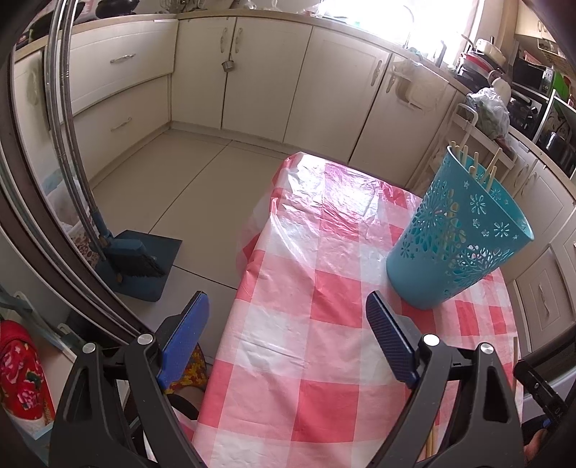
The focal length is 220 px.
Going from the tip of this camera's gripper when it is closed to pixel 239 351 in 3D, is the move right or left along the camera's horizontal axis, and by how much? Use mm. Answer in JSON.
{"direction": "left", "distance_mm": 37}

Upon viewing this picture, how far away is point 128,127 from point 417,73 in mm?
1342

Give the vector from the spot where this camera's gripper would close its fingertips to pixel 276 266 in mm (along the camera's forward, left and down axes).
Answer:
(87, 10, -3)

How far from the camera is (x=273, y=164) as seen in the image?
3.675 feet

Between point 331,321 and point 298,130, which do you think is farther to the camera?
point 298,130

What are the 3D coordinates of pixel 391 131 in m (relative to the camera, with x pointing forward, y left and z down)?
(0.930, -0.521, -0.510)

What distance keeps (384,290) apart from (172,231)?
0.730 meters

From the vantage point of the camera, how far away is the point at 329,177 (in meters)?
0.346

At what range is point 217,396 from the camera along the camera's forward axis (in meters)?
0.127

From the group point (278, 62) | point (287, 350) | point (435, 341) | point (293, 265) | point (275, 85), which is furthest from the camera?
point (275, 85)

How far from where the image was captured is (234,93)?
0.965m

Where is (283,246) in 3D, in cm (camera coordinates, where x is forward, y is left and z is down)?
(23.5, 0.3, 1.3)

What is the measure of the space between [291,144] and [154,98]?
2.710 ft

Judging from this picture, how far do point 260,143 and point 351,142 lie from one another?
50.4 cm

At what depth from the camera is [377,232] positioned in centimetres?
29.1

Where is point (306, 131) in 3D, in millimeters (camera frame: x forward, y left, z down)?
(1062, -103, -532)

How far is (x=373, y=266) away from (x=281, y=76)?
3.310ft

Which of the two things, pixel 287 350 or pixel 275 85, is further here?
pixel 275 85

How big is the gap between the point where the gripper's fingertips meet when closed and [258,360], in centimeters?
7.4

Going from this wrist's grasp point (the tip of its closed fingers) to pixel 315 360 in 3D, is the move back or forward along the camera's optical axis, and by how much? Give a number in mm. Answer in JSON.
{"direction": "forward", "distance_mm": 35}

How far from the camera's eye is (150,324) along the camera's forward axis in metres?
0.506

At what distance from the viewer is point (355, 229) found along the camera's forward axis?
0.283 meters

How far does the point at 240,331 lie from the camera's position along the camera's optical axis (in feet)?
0.551

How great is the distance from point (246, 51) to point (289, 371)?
46.65 inches

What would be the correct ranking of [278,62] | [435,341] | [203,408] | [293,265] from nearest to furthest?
1. [435,341]
2. [203,408]
3. [293,265]
4. [278,62]

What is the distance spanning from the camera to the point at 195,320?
94 mm

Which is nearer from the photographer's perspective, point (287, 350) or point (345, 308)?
point (287, 350)
